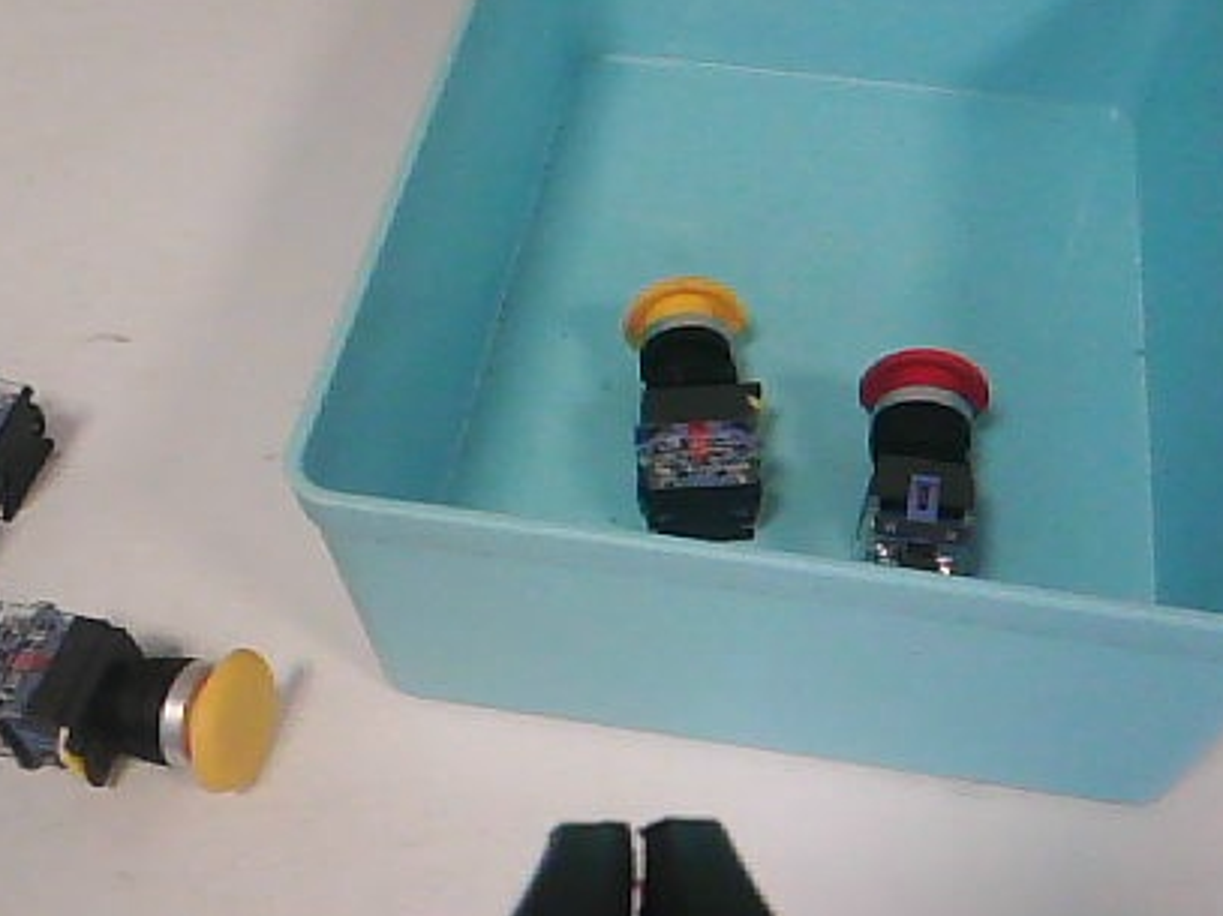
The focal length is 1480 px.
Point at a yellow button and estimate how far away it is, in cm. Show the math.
Pixel: (235, 704)
Endpoints: (232, 653), (232, 791)
Apparent size = 791 - 653 = 138 px
Real size ≈ 3.8 cm
Depth = focal length * real size / apparent size = 1480 * 3.8 / 138 = 40.8 cm
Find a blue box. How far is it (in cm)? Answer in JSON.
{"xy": [972, 118], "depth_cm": 55.4}
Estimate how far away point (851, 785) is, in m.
0.408
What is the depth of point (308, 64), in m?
0.576
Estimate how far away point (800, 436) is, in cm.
47.2
